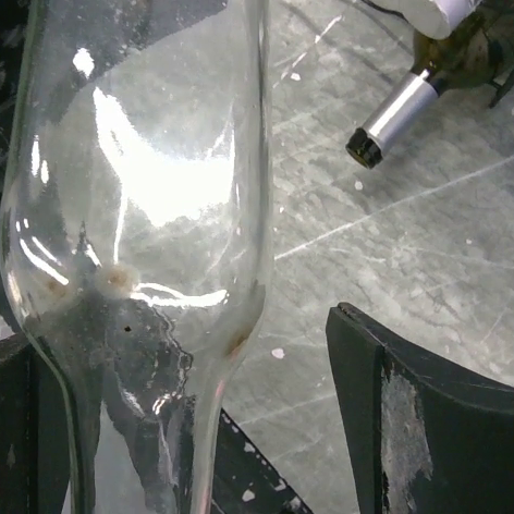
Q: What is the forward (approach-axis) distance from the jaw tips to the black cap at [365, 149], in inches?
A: Looks like 7.7 inches.
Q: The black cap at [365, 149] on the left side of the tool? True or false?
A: false
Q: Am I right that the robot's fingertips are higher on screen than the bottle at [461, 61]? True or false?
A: False.
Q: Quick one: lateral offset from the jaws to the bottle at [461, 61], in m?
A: Roughly 0.163 metres to the right.
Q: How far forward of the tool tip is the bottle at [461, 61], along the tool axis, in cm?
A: It's 22.9 centimetres.
